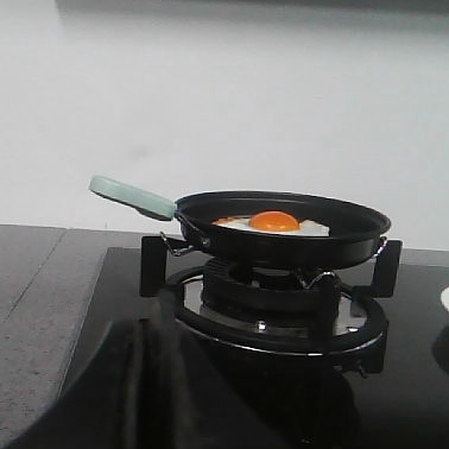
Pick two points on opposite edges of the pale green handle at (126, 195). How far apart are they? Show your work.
Real size ≈ 6.3 cm
Endpoints: (90, 181), (175, 215)
Size in the image = √((175 - 90)² + (215 - 181)²) = 92 px
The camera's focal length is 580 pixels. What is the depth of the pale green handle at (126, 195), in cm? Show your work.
Depth = focal length · real size / size in the image = 580 · 6.3 / 92 = 39.7 cm
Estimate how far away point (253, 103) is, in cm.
71.1
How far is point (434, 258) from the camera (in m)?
0.702
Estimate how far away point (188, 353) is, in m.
0.107
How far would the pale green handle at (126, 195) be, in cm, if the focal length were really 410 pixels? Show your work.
Depth = focal length · real size / size in the image = 410 · 6.3 / 92 = 28.1 cm
